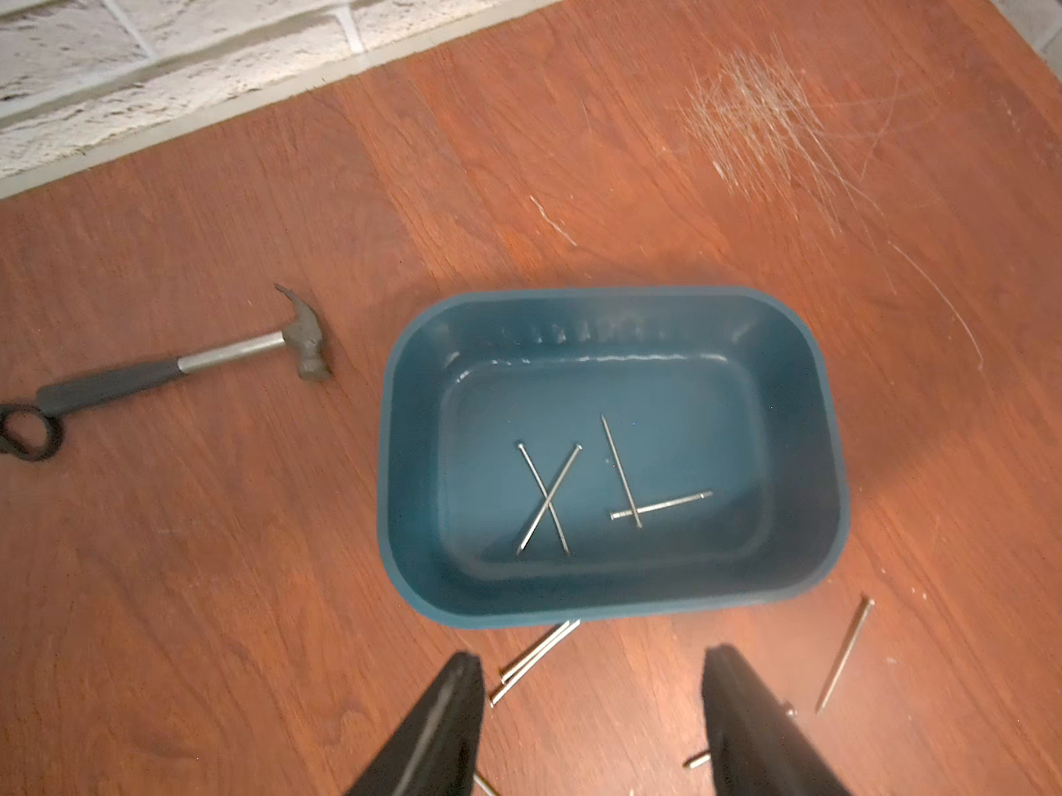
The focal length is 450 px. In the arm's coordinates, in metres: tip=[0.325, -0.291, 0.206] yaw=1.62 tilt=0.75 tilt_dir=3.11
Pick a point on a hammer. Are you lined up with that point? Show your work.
Hammer: at (87, 391)
Where the gripper would land, going straight down: (578, 583)
Error right in the picture: about -0.309 m
Error up in the picture: about 0.110 m
Picture right, in the arm's axes = (cos(yaw), sin(yaw)) = (cos(1.62), sin(1.62)) = (-0.049, 0.999)
Picture up, in the arm's axes = (-sin(yaw), cos(yaw)) = (-0.999, -0.049)
Move = error right * picture right + error up * picture up = -0.309 * (-0.049, 0.999) + 0.110 * (-0.999, -0.049) = (-0.095, -0.314) m
Goal = tip + move = (0.325, -0.291) + (-0.095, -0.314) = (0.230, -0.605) m
Length of the move = sqrt((-0.095)^2 + (-0.314)^2) = 0.328 m
Lined up (within 0.02 m)? 0.328 >= 0.02, so no
